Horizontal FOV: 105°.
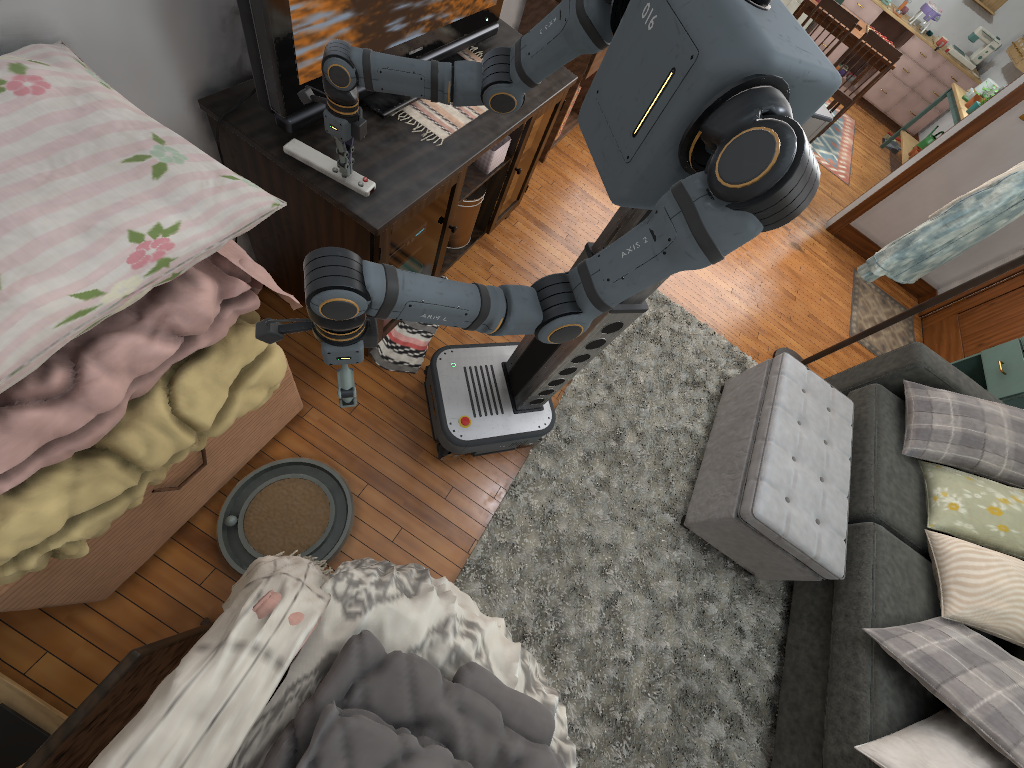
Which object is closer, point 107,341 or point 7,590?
point 107,341

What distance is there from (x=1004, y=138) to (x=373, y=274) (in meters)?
4.50

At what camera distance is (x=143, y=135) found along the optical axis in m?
0.65

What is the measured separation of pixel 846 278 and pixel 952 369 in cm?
171.0

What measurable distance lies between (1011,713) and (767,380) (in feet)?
4.10

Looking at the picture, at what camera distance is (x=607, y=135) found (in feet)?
1.98

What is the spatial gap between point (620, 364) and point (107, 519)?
194.2 centimetres

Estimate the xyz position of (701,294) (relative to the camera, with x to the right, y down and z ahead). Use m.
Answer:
(1.249, -0.590, 2.605)

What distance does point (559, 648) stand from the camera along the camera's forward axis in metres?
1.45

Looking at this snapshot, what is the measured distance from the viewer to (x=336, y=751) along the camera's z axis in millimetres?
590

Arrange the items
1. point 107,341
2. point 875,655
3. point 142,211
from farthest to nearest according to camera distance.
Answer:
1. point 875,655
2. point 107,341
3. point 142,211

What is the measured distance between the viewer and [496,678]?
0.76 meters

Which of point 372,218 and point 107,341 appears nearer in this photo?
point 107,341

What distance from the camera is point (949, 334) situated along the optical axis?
124.15 inches

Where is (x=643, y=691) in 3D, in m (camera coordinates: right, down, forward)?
(0.494, 1.155, 1.484)

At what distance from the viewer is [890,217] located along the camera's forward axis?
10.895 feet

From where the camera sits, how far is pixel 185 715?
0.52 m

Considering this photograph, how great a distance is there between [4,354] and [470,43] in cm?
158.0

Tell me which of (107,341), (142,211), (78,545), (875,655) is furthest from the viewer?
(875,655)

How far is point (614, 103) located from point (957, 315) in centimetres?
433.6

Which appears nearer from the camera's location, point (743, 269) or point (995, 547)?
point (995, 547)

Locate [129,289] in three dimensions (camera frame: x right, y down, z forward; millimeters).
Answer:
(-591, -146, 611)

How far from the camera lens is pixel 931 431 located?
181.1 cm
